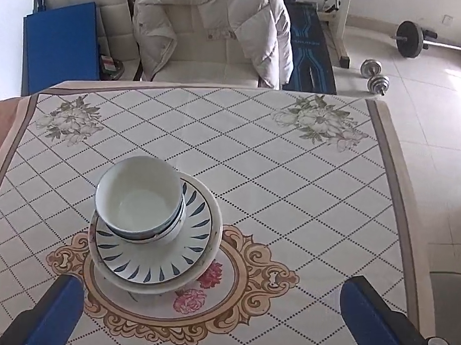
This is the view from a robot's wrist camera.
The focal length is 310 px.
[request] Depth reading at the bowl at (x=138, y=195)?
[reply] About 43.0 cm
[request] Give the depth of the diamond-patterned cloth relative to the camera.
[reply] About 54.1 cm
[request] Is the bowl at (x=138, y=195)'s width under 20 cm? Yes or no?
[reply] Yes
